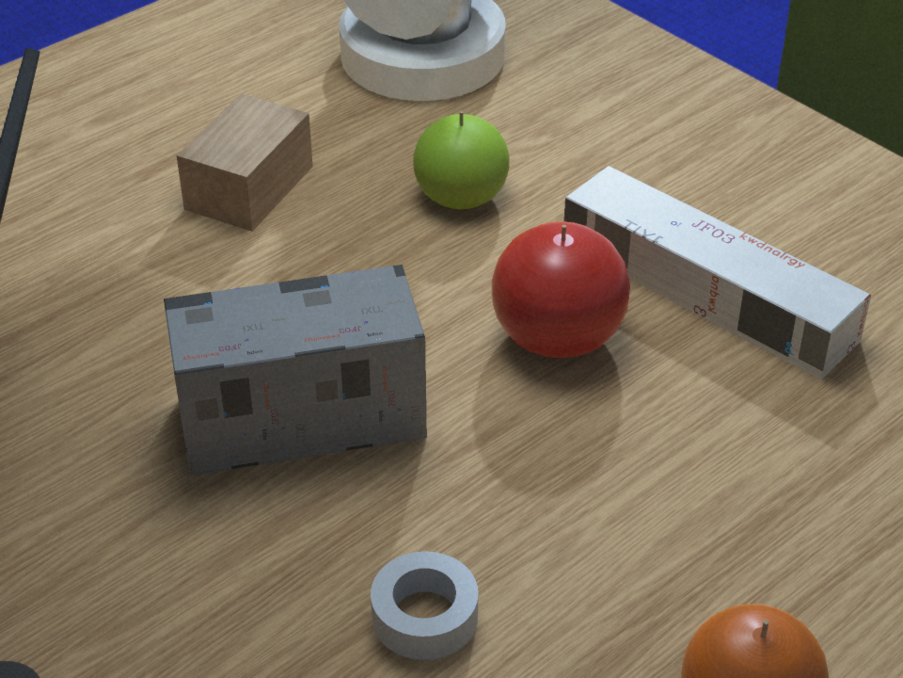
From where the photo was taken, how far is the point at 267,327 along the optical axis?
2.864 feet

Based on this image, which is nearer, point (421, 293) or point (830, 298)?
point (830, 298)

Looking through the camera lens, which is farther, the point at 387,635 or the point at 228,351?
the point at 228,351

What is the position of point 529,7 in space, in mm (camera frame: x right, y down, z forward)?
(61, -261, 1270)

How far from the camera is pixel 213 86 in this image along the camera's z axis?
1.188 m

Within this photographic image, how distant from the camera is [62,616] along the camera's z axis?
0.827 meters

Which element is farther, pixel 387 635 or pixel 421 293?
pixel 421 293

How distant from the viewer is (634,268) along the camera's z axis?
101.6 cm

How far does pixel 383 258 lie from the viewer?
104.0 cm

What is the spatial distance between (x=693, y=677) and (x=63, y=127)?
63.7 cm

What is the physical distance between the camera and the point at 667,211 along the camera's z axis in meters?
1.013

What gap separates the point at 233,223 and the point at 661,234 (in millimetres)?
282

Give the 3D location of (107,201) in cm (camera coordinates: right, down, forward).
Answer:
(-23.1, -9.3, 108.5)

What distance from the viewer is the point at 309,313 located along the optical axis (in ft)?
2.892

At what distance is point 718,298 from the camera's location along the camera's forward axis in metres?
0.978

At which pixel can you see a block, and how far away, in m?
[245,161], 1.043 m

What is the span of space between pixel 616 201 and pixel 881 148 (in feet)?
0.752

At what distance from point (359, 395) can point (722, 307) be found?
240 mm
